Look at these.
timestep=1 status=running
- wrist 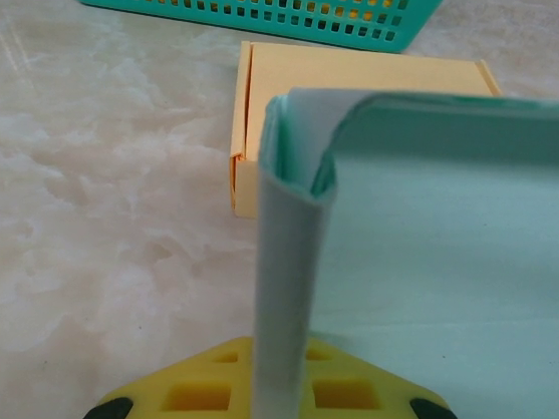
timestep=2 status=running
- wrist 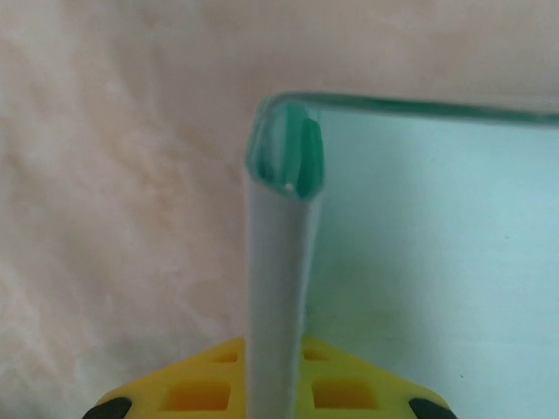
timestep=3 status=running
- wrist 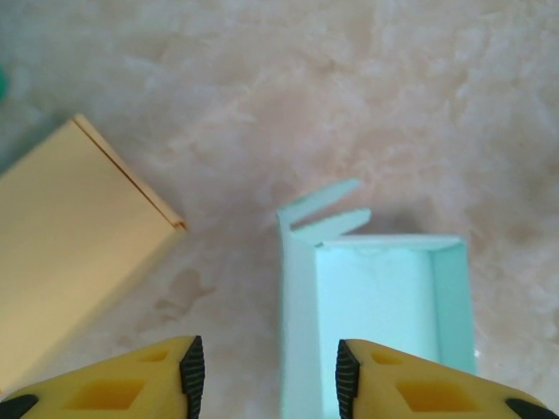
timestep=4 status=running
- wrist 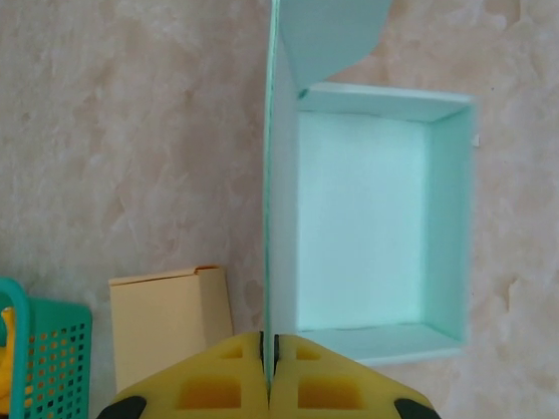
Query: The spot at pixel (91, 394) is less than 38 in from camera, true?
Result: yes
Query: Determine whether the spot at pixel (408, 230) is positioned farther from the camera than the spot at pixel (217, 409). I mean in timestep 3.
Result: yes
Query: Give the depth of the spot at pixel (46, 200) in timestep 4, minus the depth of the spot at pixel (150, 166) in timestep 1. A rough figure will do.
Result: 10 in
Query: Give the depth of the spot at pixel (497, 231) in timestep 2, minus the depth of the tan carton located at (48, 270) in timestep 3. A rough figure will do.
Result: -5 in
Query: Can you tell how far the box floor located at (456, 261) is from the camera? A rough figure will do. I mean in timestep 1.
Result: 3 in
